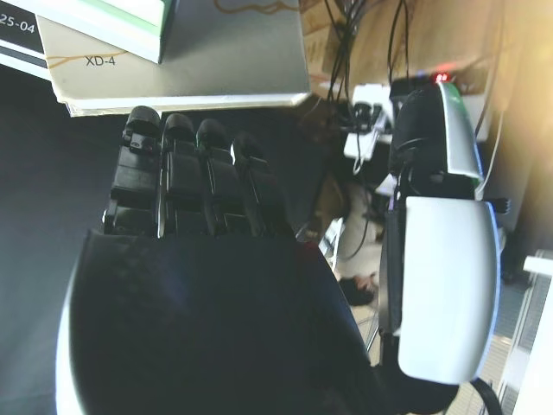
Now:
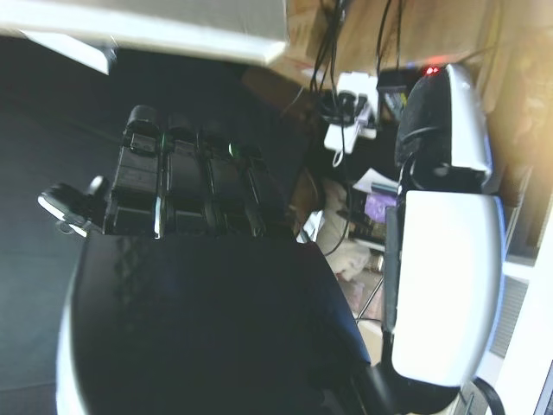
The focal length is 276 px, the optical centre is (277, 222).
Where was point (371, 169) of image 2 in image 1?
[389, 174]
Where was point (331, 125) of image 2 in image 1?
[349, 134]
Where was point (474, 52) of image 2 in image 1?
[481, 57]
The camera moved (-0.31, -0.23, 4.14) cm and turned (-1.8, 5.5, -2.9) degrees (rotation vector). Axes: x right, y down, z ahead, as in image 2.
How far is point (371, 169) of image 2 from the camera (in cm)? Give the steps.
Match in image 1: (389, 174)
Lens distortion: small
Corrected for the turn = (389, 174) rotated by (1.8, -5.5, 2.9) degrees = (362, 172)
Parallax in x = 362 - 371 = -9 px, too small to triangulate
Depth by eye: about 77.9 cm
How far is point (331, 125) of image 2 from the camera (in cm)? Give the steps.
Match in image 1: (349, 134)
Lens distortion: small
Corrected for the turn = (349, 134) rotated by (1.8, -5.5, 2.9) degrees = (326, 129)
Parallax in x = 326 - 331 = -5 px, too small to triangulate
Depth by eye: about 72.8 cm
